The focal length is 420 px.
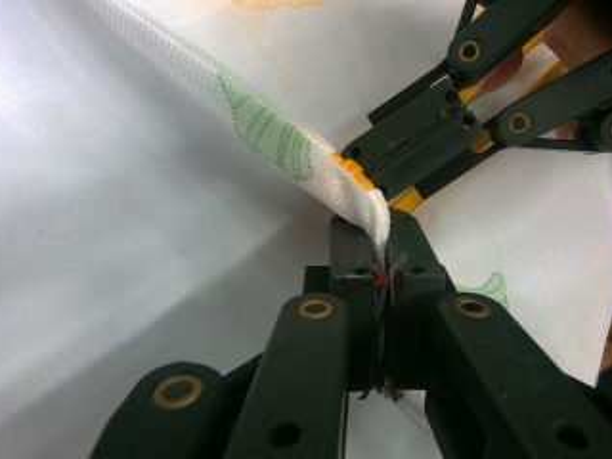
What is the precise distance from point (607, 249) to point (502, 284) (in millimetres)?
69

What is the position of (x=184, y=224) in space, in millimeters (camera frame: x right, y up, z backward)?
(-38, 2, -132)

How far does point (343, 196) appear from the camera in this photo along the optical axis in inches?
4.12

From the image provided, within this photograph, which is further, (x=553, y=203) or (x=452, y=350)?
(x=553, y=203)

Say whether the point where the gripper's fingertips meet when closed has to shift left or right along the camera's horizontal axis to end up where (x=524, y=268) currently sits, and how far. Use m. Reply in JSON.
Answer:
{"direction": "right", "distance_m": 0.084}

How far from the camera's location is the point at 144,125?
0.437 ft

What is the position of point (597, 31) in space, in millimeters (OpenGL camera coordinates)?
(95, 65, -129)

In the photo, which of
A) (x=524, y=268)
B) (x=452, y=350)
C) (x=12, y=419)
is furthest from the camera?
(x=524, y=268)

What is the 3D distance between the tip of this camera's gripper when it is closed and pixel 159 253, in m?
0.063

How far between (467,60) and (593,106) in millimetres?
39

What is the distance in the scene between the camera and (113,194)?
0.412ft

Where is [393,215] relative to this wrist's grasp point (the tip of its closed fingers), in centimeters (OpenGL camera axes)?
(0.8, 0.6, -0.6)

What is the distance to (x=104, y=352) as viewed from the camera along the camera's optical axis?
0.115m

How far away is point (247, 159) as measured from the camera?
13.9 cm

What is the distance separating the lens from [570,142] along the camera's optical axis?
0.431ft

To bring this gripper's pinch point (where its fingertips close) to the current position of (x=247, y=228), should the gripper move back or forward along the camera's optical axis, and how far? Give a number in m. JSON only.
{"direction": "forward", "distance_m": 0.030}

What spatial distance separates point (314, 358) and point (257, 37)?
0.466 feet

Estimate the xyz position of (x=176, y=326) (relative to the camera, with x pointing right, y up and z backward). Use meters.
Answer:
(-0.038, -0.028, -0.124)

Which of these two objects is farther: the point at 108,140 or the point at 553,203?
the point at 553,203

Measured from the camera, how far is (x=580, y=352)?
0.182 m

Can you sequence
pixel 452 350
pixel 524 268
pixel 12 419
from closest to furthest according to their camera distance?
1. pixel 452 350
2. pixel 12 419
3. pixel 524 268

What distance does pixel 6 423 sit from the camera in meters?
0.103

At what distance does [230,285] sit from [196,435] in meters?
0.082

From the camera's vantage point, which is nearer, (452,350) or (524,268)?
(452,350)

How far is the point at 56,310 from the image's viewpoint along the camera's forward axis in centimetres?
11.3

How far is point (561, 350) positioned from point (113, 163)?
0.641ft
